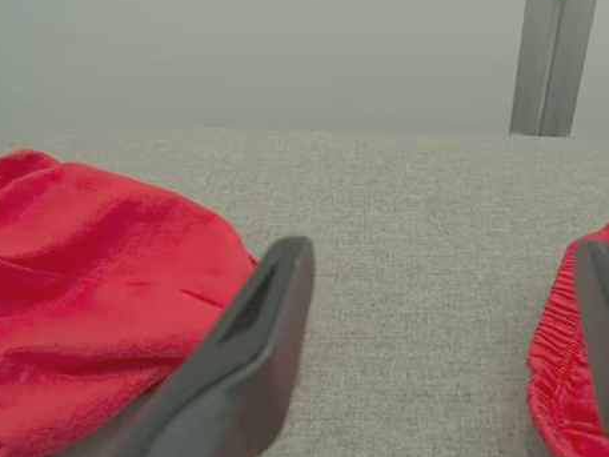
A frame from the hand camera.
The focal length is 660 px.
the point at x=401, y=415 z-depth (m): 0.236
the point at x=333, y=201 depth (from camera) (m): 0.364
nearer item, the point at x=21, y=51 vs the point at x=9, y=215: point at x=9, y=215
